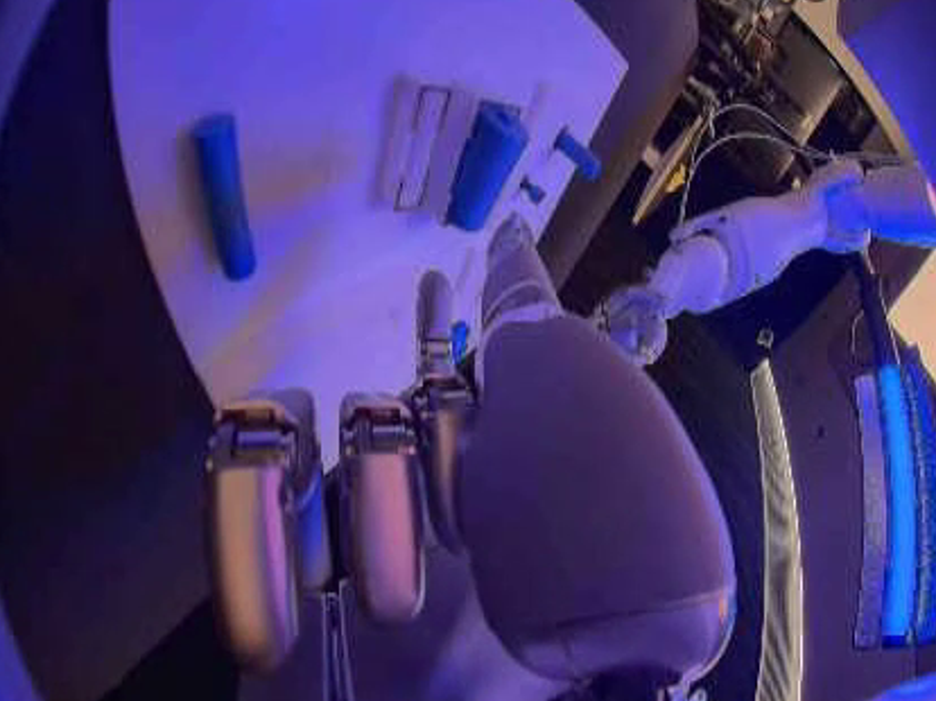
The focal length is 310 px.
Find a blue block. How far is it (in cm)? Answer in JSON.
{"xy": [484, 161], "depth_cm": 14.8}
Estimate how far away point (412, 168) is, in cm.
13.7
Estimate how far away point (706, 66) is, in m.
0.45
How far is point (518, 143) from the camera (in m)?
0.14
